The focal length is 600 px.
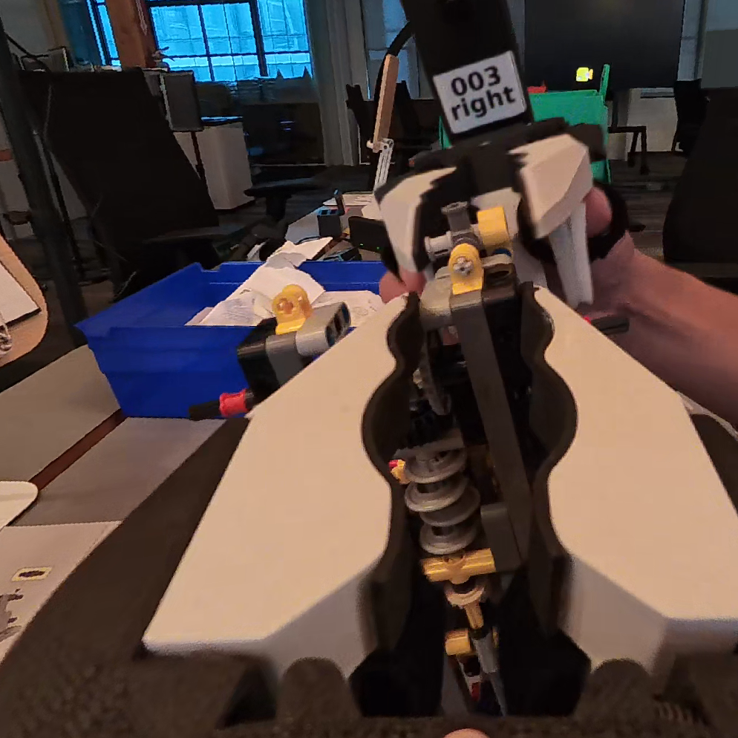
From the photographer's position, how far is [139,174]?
1513 millimetres

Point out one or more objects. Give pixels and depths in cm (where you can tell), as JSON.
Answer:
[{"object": "grey coil spring", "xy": [439, 496], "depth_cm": 15.8}, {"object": "red-tipped pin", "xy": [235, 404]}, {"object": "blue bin", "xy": [153, 357], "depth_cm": 59.8}]

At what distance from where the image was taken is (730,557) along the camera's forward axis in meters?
0.065

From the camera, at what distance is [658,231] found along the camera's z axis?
3660 millimetres

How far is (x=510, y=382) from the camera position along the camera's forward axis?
0.466 feet

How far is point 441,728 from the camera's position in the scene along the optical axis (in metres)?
0.053

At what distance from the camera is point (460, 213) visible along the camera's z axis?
6.25 inches

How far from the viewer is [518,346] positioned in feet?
0.455

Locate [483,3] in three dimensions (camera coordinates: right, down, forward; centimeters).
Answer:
(5.3, -16.1, 25.2)

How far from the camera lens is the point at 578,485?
3.07 inches
